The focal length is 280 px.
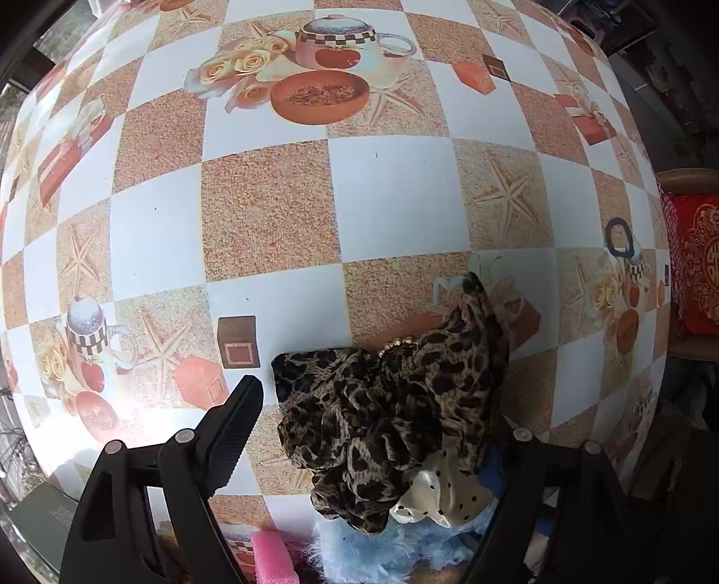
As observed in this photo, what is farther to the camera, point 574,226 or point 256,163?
point 574,226

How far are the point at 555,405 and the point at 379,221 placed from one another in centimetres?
16.2

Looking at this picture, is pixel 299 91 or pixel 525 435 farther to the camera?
pixel 299 91

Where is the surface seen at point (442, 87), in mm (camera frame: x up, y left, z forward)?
(123, -50, 112)

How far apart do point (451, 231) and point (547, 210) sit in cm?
7.2

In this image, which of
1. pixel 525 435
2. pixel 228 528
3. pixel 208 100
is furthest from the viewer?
pixel 228 528

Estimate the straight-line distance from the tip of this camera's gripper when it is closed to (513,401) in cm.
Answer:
9.5

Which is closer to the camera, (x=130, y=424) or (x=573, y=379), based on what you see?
(x=130, y=424)

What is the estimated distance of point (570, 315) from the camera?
0.134m

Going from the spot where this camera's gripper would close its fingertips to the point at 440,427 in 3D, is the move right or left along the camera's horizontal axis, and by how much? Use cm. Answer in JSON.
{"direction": "right", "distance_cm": 3.1}

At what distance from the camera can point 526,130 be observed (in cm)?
11.9

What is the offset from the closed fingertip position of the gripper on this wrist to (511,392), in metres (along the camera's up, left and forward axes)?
(-0.014, -0.090, 0.002)

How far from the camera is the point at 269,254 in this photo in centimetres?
11.3

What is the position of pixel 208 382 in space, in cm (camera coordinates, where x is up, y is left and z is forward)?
(-3.6, 6.8, 11.5)

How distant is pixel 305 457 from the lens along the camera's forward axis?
3.85 inches

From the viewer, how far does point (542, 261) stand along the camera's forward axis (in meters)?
0.128

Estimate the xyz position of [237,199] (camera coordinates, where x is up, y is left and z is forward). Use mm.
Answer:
(48, 51, 109)

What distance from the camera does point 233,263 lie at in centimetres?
11.1

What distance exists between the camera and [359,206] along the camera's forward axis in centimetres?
11.5

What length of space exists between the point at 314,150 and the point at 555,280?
149mm

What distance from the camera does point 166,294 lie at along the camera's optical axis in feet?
0.357

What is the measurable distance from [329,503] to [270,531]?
0.090 meters

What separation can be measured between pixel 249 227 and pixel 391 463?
10.8 centimetres

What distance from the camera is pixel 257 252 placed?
0.368ft

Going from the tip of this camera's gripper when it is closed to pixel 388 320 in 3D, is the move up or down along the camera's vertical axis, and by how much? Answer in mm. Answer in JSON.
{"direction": "up", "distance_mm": 29}

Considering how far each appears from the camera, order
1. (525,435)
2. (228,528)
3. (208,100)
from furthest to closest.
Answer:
(228,528)
(208,100)
(525,435)

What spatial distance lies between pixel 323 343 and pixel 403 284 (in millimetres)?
44
